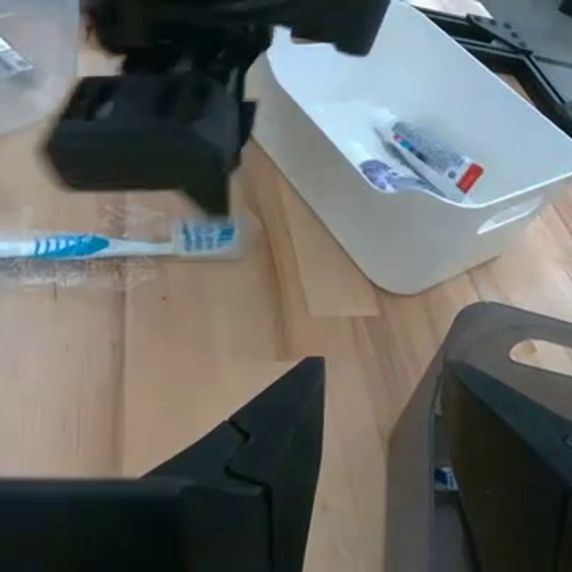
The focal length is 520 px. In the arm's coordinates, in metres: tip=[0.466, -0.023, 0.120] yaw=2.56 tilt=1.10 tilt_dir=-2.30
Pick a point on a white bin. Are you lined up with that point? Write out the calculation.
White bin: pixel (415, 237)
Where the gripper would land if it went straight down: (281, 543)
Error right in the picture ≈ 0.048 m
Error up in the picture ≈ 0.136 m
Picture right, in the arm's axes = (cos(yaw), sin(yaw)) = (cos(2.56), sin(2.56)) = (-0.836, 0.549)
Picture up, in the arm's axes = (-sin(yaw), cos(yaw)) = (-0.549, -0.836)
Move = error right · picture right + error up · picture up = 0.048 · (-0.836, 0.549) + 0.136 · (-0.549, -0.836) = (-0.115, -0.087) m
Goal = tip + move = (0.466, -0.023) + (-0.115, -0.087) = (0.351, -0.110) m
Distance to move = √((-0.115)² + (-0.087)²) = 0.144 m
Lined up (within 0.02 m)? 0.144 ≥ 0.02, so no
